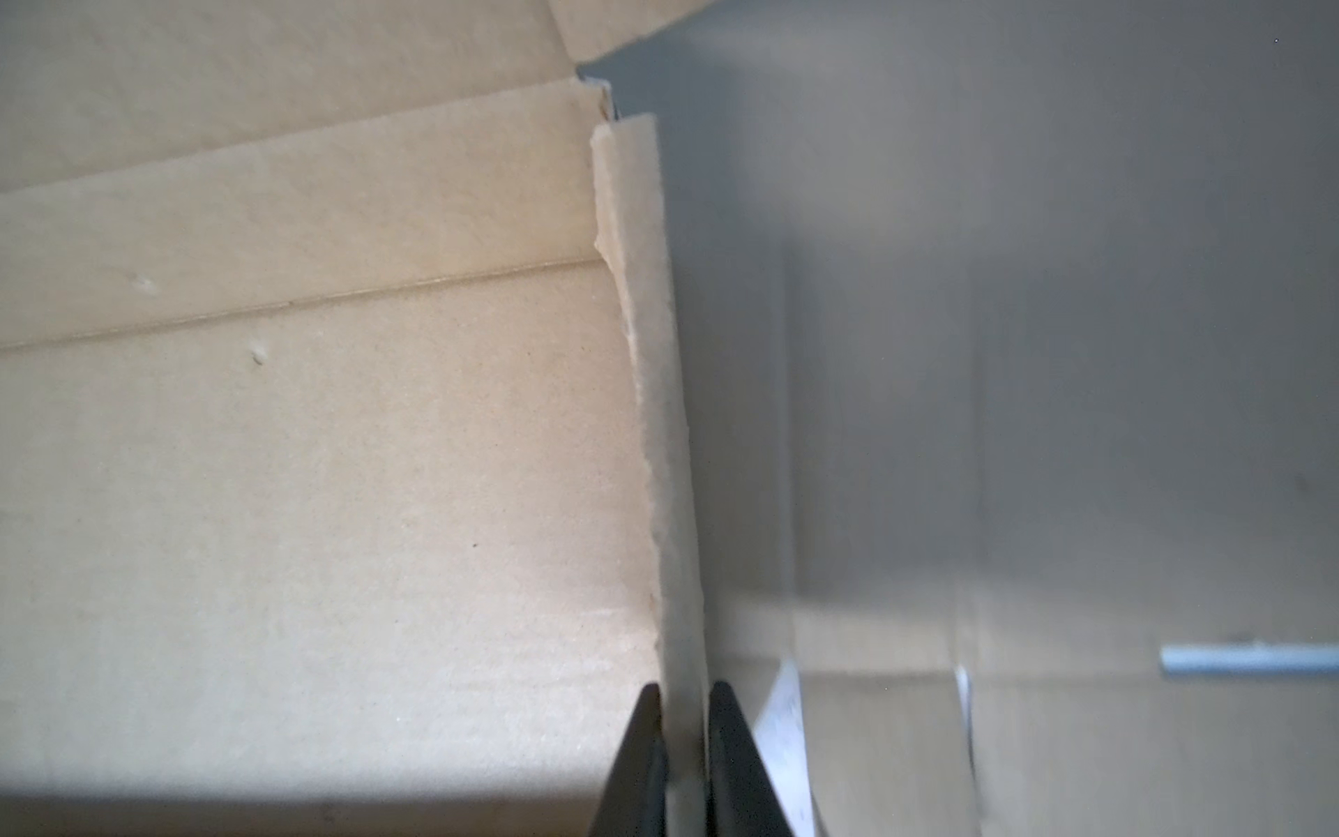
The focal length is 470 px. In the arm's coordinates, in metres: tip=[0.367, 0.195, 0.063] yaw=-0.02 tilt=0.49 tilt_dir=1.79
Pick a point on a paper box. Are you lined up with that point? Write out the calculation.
Paper box: pixel (326, 471)
Going straight down, the gripper lands at: (675, 708)
Offset right in the picture ≈ -0.118 m
Offset up in the picture ≈ 0.041 m
Picture right, in the arm's axes = (cos(yaw), sin(yaw)) = (cos(-0.02), sin(-0.02)) = (1.000, -0.020)
Picture up, in the arm's axes = (-sin(yaw), cos(yaw)) = (0.020, 1.000)
Move = offset right × picture right + offset up × picture up = -0.118 × (1.000, -0.020) + 0.041 × (0.020, 1.000) = (-0.117, 0.043) m
New position = tip + move = (0.367, 0.195) + (-0.117, 0.043) = (0.250, 0.238) m
Length of the move = √((-0.117)² + 0.043²) = 0.125 m
Lined up (within 0.02 m)? 0.125 ≥ 0.02, so no
